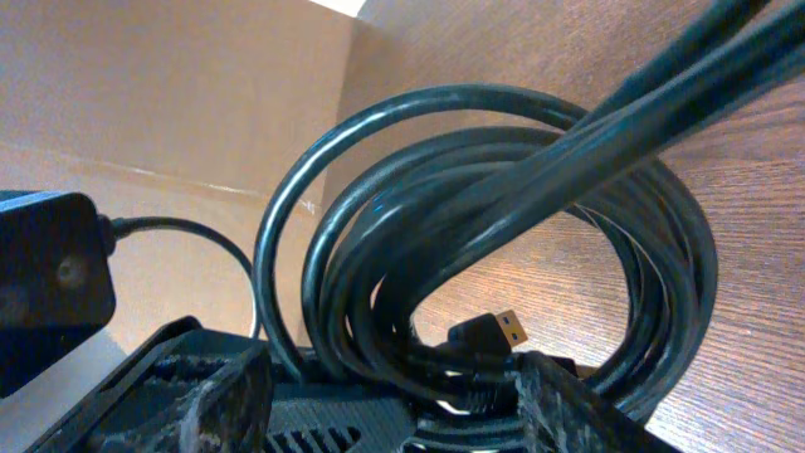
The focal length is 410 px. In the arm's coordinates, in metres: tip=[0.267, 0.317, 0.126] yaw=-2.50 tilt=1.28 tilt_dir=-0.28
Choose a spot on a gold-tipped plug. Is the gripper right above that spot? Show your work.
Gold-tipped plug: pixel (496, 330)
Going straight down, the gripper lands at: (738, 391)
Offset right in the image ≈ -0.016 m
Offset up in the image ≈ 0.017 m
Image right, in the arm's axes = (cos(yaw), sin(yaw)) = (cos(-2.50), sin(-2.50)) = (-0.801, -0.598)
Image up, in the arm's axes = (-sin(yaw), cos(yaw)) = (0.598, -0.801)
Move = offset right × image right + offset up × image up = -0.016 × (-0.801, -0.598) + 0.017 × (0.598, -0.801) = (0.023, -0.004) m
Target = tip + move = (0.267, 0.317) + (0.023, -0.004) = (0.290, 0.313) m
Length of the move = √(0.023² + (-0.004)²) = 0.023 m
Lined up (within 0.02 m)? 0.023 ≥ 0.02, so no
